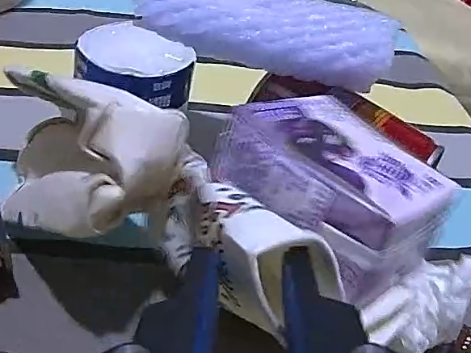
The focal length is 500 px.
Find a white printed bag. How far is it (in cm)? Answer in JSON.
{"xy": [259, 262], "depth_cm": 11.7}
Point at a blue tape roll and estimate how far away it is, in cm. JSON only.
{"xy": [138, 65], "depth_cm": 18.8}
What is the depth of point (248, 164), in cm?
15.8
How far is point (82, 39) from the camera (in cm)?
19.4
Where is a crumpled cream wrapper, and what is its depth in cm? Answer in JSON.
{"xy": [106, 157], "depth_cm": 12.7}
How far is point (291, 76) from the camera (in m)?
0.202
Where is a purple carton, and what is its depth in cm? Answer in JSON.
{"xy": [340, 190], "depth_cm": 14.1}
